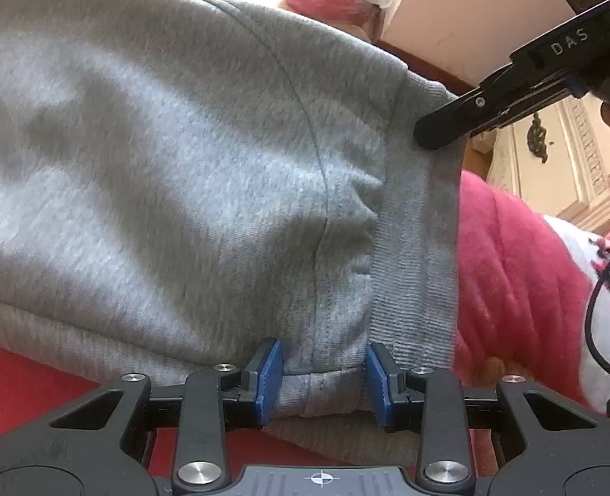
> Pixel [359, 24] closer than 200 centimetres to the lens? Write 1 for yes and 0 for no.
1
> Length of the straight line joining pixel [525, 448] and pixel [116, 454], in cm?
approx 8 centimetres
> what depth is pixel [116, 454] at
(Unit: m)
0.06 metres or so.
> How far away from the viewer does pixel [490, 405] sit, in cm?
Depth: 9 centimetres.
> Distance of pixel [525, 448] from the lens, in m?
0.06 metres, roughly.
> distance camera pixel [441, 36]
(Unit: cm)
Around 109 centimetres.
